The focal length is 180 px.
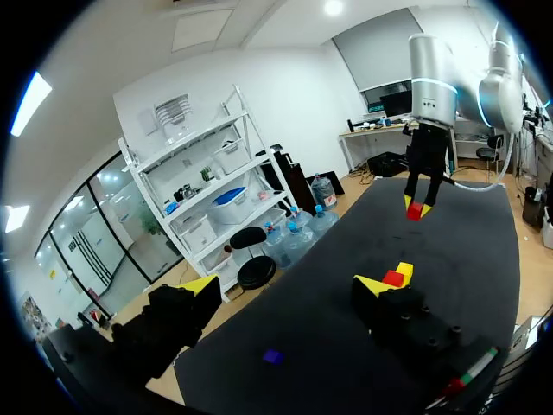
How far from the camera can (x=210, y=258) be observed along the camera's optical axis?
1.661 m

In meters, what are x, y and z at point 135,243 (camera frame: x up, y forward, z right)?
(-0.557, 2.334, -2.609)

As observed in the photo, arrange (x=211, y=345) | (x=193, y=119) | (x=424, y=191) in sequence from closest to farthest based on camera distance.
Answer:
(x=211, y=345) → (x=424, y=191) → (x=193, y=119)

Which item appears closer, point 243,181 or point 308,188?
point 243,181

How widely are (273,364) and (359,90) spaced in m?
3.705

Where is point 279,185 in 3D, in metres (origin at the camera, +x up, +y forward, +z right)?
(0.292, 2.046, -0.065)

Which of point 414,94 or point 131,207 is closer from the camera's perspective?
point 414,94

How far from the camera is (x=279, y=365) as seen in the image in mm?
292

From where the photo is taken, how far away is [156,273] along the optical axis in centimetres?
260.7

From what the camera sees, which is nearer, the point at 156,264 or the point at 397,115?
the point at 397,115

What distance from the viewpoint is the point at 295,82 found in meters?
2.083

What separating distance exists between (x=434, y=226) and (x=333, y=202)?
6.148 ft

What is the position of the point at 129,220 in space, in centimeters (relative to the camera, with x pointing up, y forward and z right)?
(-14.6, 221.2, -261.1)

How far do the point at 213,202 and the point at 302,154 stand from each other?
4.422ft

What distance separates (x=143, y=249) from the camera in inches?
95.98

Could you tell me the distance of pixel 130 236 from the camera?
88.93 inches

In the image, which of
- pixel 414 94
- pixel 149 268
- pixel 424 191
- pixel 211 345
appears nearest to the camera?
pixel 414 94

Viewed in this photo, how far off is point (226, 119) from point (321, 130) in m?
1.569

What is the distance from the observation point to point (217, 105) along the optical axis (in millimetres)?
1673

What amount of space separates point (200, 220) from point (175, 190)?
0.560 m

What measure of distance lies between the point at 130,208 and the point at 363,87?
4524mm

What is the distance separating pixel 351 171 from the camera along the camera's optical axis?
2.956m

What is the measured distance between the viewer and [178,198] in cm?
138.4
